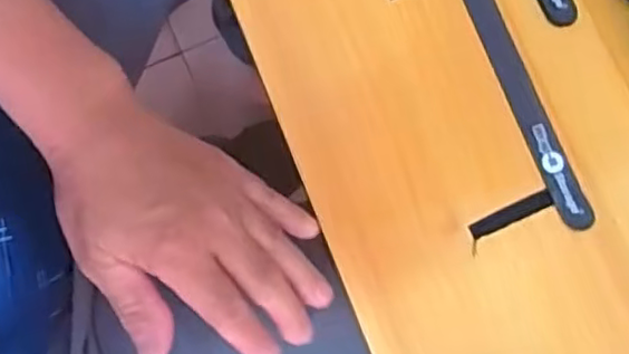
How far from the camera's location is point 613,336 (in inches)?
17.02

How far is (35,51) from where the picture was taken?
335mm

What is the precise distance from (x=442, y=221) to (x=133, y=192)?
0.621 feet

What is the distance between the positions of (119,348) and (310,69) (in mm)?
219

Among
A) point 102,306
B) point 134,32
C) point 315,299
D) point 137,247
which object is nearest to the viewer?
point 137,247

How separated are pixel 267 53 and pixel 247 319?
168 mm

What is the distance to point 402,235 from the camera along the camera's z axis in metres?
0.43

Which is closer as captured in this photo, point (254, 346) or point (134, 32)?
point (254, 346)

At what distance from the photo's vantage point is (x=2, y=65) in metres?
0.33

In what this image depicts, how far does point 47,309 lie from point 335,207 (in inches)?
6.95

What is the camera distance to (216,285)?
0.35 m

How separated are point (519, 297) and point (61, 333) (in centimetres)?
28.7

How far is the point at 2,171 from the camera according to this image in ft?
1.20

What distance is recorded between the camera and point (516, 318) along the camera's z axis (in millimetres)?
430

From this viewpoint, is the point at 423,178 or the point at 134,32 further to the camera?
the point at 134,32

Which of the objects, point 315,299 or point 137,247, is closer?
point 137,247

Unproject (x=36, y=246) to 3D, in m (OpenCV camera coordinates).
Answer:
(-0.157, 0.039, 0.389)

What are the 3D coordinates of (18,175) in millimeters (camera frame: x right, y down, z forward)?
(-167, -1, 382)

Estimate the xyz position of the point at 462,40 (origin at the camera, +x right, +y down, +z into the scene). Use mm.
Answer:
(94, -88, 448)

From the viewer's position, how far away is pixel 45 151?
13.53 inches

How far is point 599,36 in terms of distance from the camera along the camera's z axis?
17.60 inches

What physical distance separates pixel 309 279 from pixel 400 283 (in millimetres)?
60

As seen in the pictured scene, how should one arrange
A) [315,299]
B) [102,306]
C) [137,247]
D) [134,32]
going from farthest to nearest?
[134,32]
[102,306]
[315,299]
[137,247]
